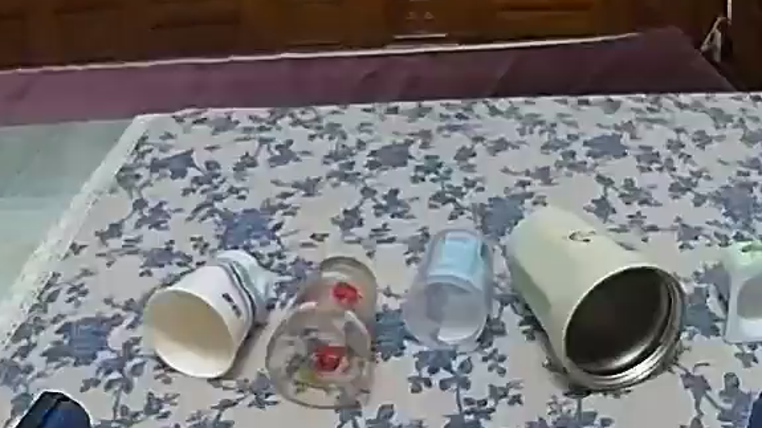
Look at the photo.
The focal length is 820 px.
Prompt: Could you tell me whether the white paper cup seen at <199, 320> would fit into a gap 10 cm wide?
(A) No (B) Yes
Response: B

